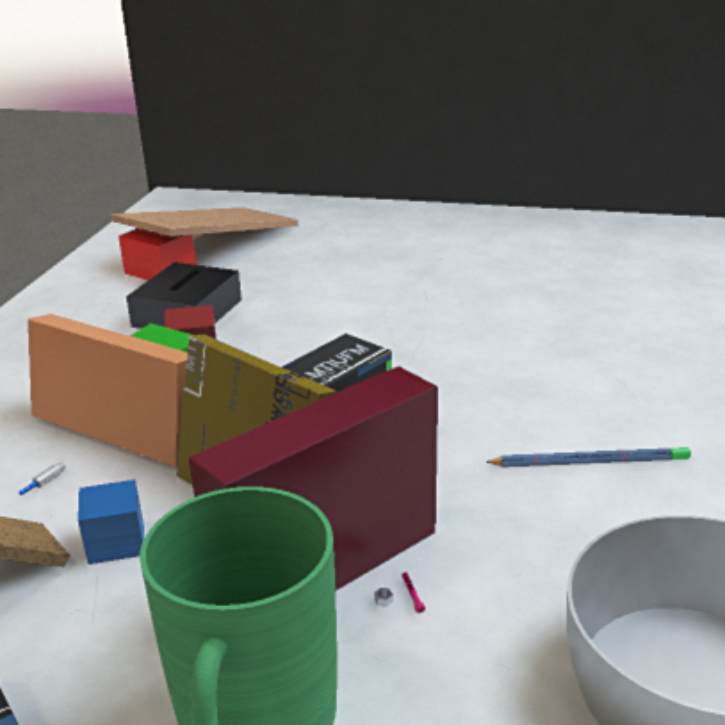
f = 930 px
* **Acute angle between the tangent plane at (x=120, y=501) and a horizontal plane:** 0 degrees
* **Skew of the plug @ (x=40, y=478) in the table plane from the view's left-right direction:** 58 degrees
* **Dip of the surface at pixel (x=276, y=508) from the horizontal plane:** 90 degrees
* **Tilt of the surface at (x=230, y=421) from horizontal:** 75 degrees
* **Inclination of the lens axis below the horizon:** 28 degrees
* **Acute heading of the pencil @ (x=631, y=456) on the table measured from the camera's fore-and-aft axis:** 89 degrees
